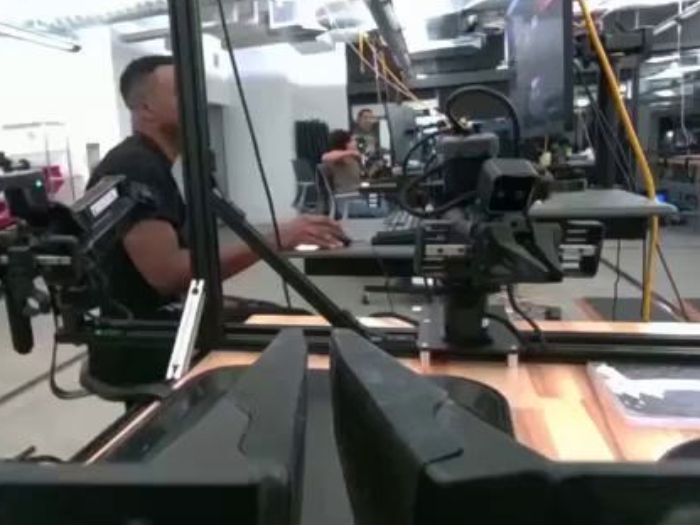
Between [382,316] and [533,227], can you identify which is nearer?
[533,227]

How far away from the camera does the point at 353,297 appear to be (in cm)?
109.4

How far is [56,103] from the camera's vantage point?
15.490 ft

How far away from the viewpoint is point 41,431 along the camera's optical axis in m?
2.19

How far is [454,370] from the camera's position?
702 mm

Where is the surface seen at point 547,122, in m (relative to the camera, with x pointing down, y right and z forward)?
(-0.281, 0.388, 1.161)

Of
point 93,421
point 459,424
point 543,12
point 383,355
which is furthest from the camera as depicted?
point 93,421

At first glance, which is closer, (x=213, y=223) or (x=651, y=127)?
(x=213, y=223)

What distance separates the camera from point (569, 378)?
0.67 metres

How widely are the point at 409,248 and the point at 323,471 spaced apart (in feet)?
2.57

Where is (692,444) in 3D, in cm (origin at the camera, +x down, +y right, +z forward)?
(15.9, 29.5, 52.7)

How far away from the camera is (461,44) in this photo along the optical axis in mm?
5355

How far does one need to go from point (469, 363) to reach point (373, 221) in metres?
0.86

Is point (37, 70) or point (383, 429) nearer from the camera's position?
point (383, 429)

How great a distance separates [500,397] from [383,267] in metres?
0.61

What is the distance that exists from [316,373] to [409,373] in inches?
24.52

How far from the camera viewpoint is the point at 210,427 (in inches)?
2.54

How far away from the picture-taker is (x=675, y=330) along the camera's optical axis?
0.81 metres

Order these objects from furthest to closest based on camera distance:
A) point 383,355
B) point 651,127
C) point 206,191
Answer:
point 651,127, point 206,191, point 383,355

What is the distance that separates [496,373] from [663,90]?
5.66m

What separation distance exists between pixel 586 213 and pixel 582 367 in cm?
48.0

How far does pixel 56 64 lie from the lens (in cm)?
467.1

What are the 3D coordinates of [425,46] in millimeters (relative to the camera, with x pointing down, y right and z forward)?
(-2045, 698, 5323)
